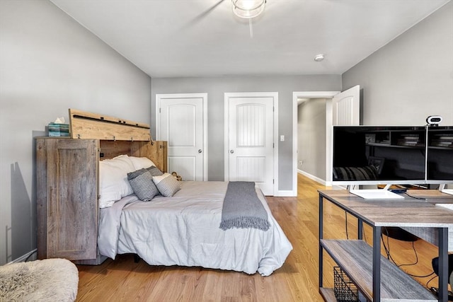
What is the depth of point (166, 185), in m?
2.119
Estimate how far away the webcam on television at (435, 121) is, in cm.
146.0
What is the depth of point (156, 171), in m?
2.459
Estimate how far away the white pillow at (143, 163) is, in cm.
250.8
